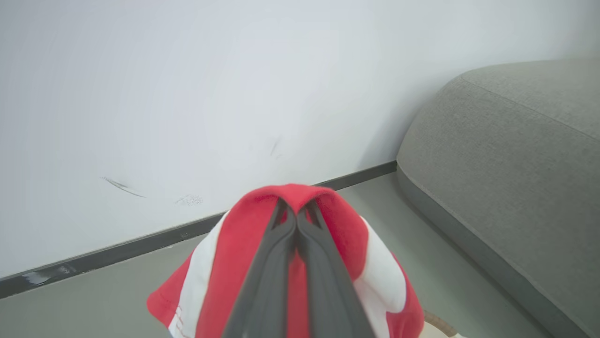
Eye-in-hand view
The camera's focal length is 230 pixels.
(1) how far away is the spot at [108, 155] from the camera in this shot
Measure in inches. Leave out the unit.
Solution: 12.3
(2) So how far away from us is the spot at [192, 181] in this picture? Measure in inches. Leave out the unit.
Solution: 16.0
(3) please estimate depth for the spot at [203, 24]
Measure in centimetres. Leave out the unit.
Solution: 26.6
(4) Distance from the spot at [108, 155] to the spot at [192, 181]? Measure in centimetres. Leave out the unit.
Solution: 13.0
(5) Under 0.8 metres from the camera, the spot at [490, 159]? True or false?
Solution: True.
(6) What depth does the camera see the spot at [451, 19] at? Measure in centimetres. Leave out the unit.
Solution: 42.7
